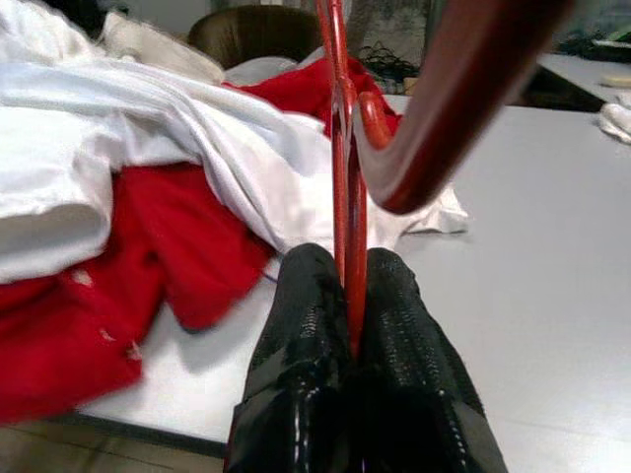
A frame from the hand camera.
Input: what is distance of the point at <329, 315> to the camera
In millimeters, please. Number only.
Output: 65
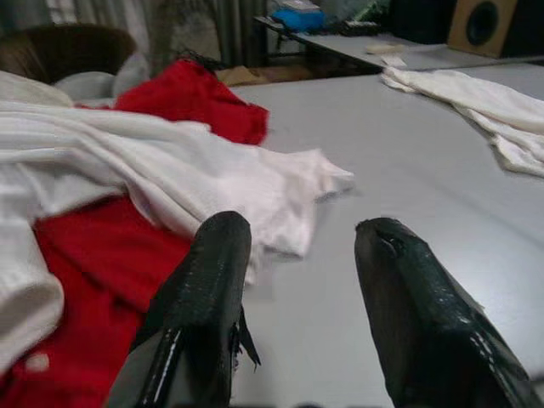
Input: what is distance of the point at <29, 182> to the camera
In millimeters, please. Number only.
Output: 211
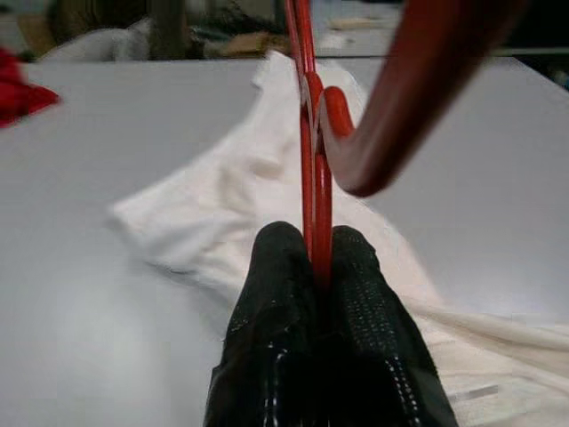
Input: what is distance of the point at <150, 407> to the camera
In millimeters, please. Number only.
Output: 203
